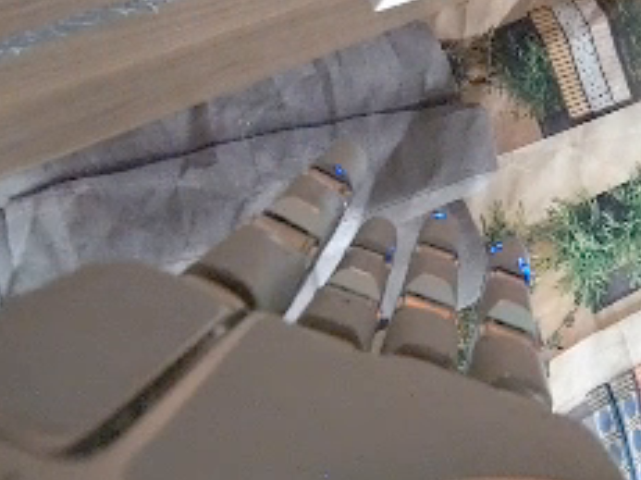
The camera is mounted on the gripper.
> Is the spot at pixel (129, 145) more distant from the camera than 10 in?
yep
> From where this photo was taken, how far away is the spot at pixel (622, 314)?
roughly 624 mm
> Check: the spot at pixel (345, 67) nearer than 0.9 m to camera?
yep
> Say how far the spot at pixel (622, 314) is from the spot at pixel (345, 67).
roughly 379 mm
